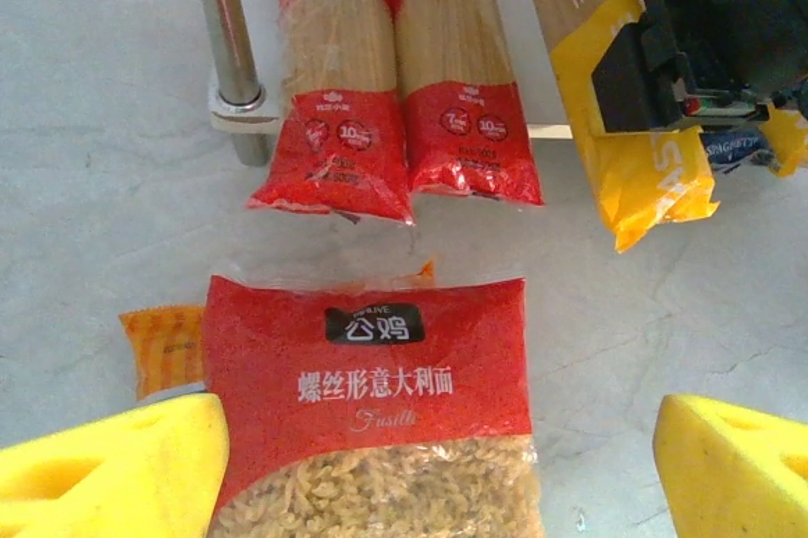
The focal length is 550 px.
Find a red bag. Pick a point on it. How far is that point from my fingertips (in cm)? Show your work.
Where the fingertips would meet: at (441, 425), depth: about 9.3 cm
Red bag: at (465, 123), depth: about 33.3 cm
Forward = object depth - fingertip depth = 33.3 - 9.3 = 24.0 cm
Right of the fingertips: about 1.6 cm
Down from the fingertips: about -9.3 cm
Distance = sqrt(forward^2 + right^2 + down^2) = sqrt(24.0^2 + 1.6^2 + (-9.3)^2) = 25.8 cm
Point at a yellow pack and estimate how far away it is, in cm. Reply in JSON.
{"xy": [798, 143], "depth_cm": 37.6}
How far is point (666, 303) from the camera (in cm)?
40.3
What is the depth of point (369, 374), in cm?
25.5
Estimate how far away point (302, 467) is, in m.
0.233
